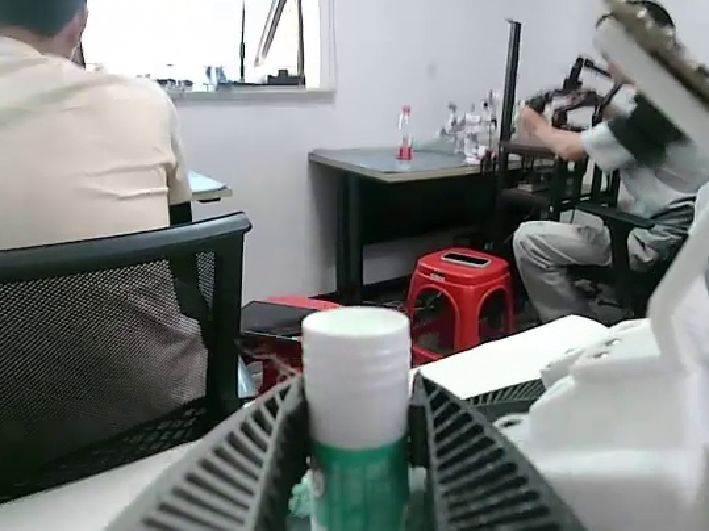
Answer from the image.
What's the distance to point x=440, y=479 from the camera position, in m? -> roughly 0.094 m
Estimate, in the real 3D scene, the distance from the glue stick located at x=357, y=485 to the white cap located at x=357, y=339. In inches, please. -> roughly 1.2 in
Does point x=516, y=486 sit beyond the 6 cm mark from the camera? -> yes
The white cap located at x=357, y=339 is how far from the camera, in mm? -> roughly 110 mm
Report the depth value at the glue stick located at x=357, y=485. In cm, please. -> roughly 11.7 cm
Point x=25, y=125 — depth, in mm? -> roughly 709 mm
